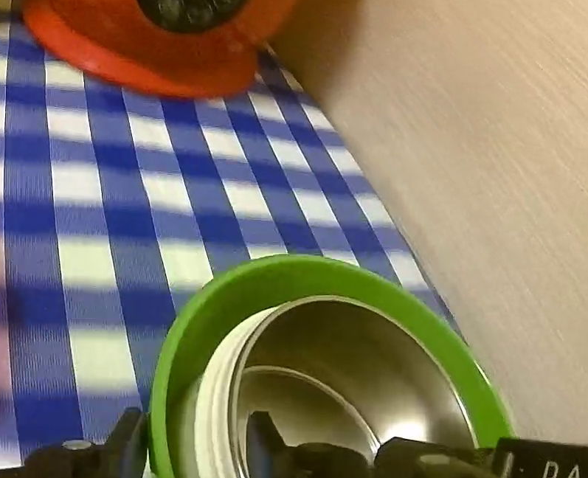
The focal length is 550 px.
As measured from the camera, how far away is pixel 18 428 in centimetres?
18.5

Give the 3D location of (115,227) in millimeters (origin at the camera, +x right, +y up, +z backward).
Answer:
(-94, 7, -281)

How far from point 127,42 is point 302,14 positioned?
0.750ft

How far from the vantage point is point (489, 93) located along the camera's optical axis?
0.364 meters

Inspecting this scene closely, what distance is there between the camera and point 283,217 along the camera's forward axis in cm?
35.7

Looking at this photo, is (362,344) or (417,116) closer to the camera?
(362,344)

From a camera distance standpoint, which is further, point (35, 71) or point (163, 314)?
point (35, 71)

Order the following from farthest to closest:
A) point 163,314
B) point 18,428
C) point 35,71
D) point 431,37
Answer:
1. point 431,37
2. point 35,71
3. point 163,314
4. point 18,428

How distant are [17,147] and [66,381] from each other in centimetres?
15.1

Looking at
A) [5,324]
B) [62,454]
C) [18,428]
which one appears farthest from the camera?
[5,324]

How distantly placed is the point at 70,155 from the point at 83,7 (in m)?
0.115

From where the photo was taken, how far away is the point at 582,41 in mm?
303

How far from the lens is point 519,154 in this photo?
346 millimetres

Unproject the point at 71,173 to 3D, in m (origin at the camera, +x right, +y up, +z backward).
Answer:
(-0.124, 0.039, -0.291)

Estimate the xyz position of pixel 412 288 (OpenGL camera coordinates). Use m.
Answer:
(0.082, -0.032, -0.372)

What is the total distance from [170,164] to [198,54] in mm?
90

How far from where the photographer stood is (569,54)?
0.311 m

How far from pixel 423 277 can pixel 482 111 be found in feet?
0.413

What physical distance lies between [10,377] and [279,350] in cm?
11.1

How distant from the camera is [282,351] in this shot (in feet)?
0.629

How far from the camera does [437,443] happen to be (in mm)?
195

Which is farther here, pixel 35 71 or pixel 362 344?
pixel 35 71

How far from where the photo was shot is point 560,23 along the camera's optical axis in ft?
1.033
